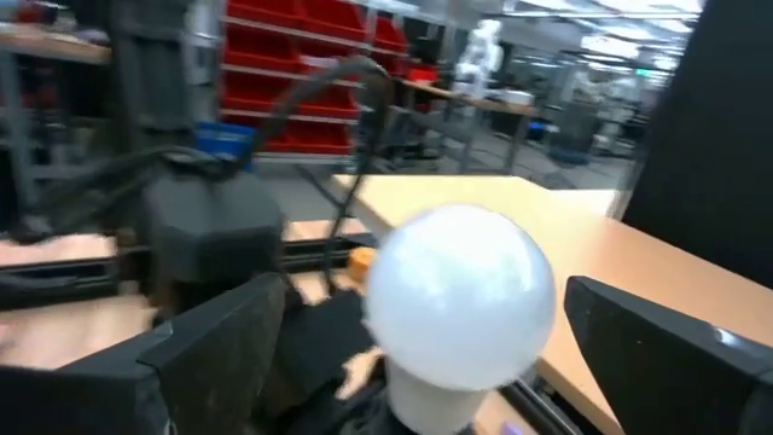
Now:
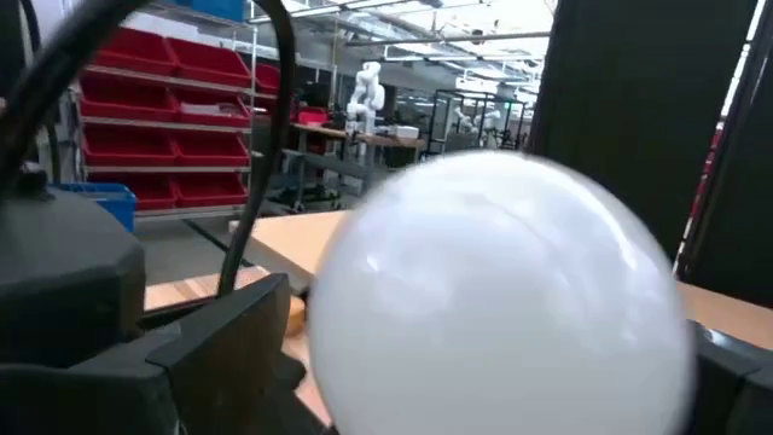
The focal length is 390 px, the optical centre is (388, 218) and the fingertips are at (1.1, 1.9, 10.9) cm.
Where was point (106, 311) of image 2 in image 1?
[269, 252]
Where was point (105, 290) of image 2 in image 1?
[268, 241]
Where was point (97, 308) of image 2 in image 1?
[264, 251]
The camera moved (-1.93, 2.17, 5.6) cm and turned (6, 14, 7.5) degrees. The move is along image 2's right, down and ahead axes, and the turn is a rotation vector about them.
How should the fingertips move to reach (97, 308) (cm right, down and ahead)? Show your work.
Match in image 1: (264, 251)
Lens distortion: too large to triangulate
Estimated depth ~ 11.4 cm
Right of the camera = (x - centre x) * depth / focal length = (97 - 388) * 11.4 / 390 = -8.5 cm
Down from the camera = (y - centre y) * depth / focal length = (308 - 218) * 11.4 / 390 = 2.6 cm
Offset = (right, down, depth) - fingertips = (-8.5, 2.6, 11.4) - (1.1, 1.9, 10.9) = (-9.6, 0.7, 0.5) cm
Would the fingertips close on that exact spot? no
